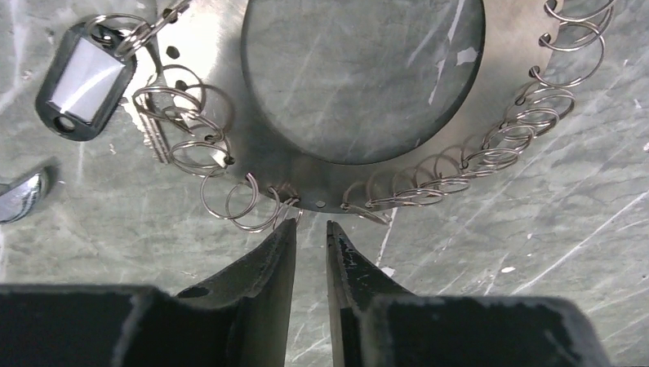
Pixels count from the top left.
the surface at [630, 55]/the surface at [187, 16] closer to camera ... The surface at [187, 16].
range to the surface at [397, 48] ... 12.8 cm.
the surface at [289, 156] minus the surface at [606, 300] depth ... -9.8 cm.
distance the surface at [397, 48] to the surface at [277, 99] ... 4.8 cm.
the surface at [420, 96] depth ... 14.0 cm.
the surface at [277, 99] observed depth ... 13.5 cm.
